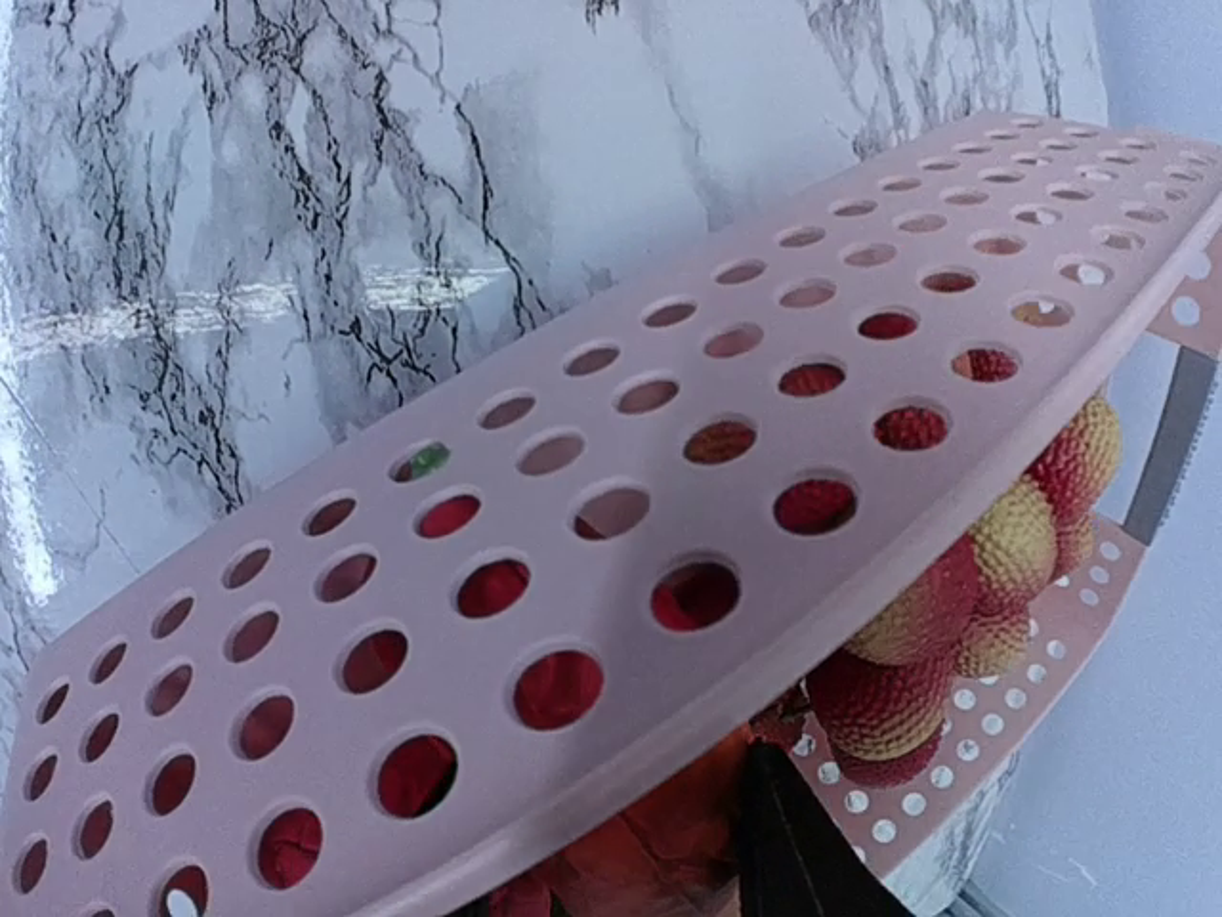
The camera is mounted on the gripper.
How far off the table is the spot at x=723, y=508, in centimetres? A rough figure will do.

11 cm.

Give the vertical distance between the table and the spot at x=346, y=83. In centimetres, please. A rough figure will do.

0 cm.

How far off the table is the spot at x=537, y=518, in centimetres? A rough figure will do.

9 cm.

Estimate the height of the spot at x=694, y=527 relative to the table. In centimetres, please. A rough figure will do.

11 cm.

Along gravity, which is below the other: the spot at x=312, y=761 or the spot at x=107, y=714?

The spot at x=107, y=714.

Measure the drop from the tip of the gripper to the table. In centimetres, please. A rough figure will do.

9 cm.

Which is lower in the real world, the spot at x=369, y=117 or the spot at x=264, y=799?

The spot at x=369, y=117.

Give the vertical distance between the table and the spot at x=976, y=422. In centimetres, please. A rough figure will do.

13 cm.

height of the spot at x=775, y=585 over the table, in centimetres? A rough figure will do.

12 cm.

